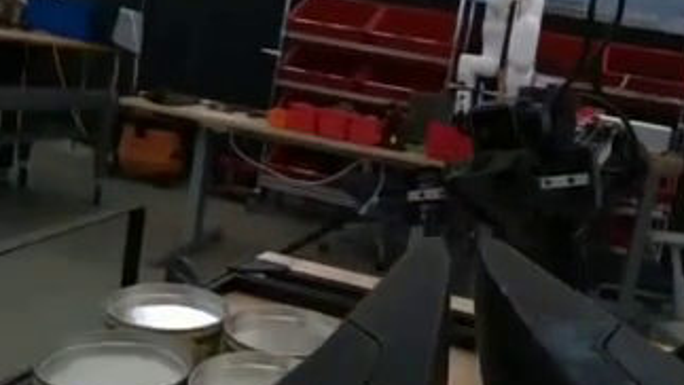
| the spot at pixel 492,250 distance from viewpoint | 9.9 centimetres |
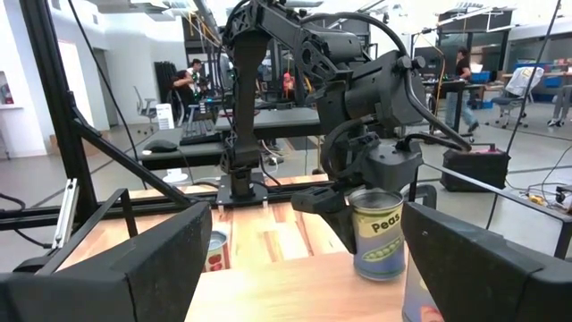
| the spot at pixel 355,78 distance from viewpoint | 33.0 centimetres |
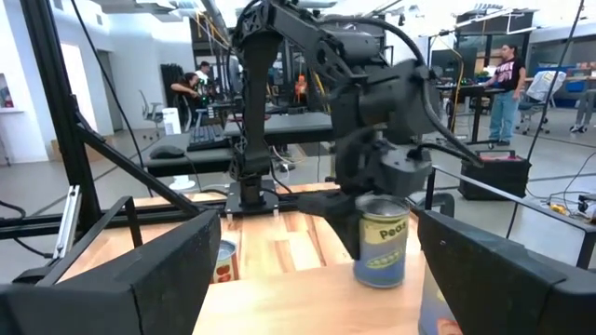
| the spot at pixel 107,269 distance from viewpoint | 6.4 centimetres |
